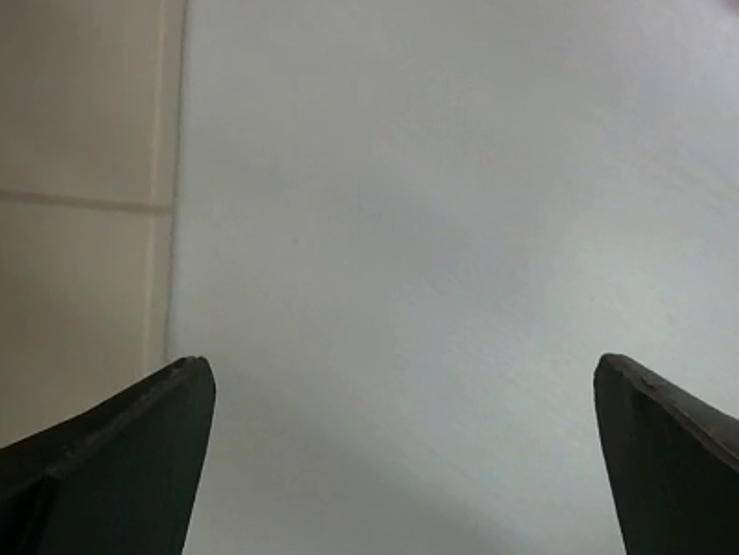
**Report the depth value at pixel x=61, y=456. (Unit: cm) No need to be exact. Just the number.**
9

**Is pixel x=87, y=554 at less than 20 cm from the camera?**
Yep.

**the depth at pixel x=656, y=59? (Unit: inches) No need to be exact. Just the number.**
15

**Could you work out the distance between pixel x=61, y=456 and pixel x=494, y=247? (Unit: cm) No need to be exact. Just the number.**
33

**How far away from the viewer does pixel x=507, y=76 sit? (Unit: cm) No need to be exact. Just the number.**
39

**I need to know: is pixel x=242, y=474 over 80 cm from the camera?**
Nope.

